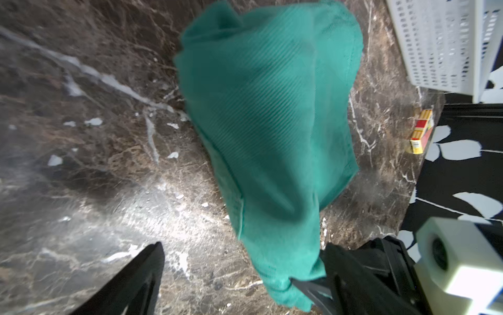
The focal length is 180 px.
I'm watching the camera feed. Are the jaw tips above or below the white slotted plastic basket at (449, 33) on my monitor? Below
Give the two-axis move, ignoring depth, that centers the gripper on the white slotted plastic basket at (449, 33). 28.5 centimetres to the right, 11.8 centimetres up
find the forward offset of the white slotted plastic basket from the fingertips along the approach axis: Roughly 23.1 centimetres
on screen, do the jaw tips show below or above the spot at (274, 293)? Above
